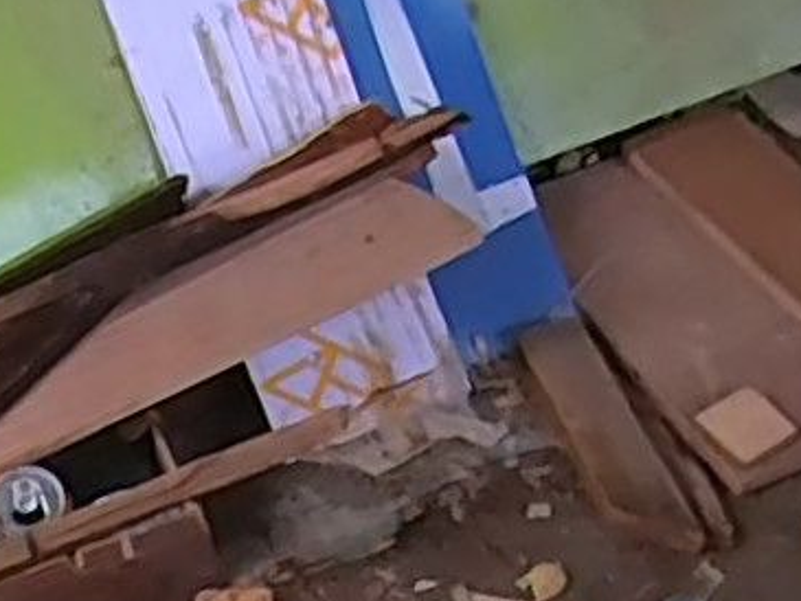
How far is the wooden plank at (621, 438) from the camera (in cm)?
107.9
